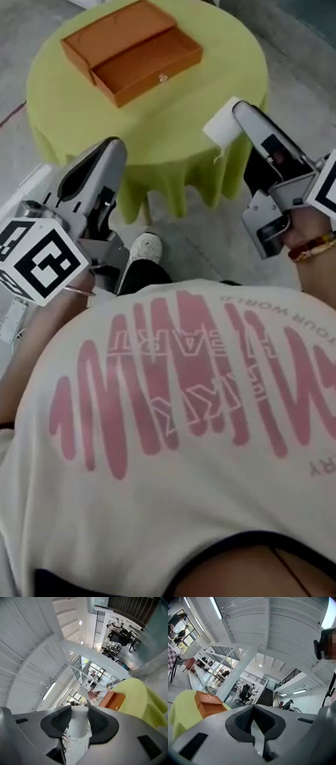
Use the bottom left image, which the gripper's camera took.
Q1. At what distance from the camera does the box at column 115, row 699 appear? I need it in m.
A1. Close to 0.462 metres.

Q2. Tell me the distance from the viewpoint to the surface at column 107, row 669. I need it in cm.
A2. 136.0 centimetres from the camera.

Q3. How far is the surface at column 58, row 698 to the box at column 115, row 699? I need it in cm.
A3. I get 514.5 centimetres.

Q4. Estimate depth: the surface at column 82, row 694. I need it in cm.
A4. It's 527.2 centimetres away.

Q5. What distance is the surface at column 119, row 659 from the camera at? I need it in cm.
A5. I'd say 299.8 centimetres.

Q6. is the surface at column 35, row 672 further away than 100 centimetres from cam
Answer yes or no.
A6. Yes

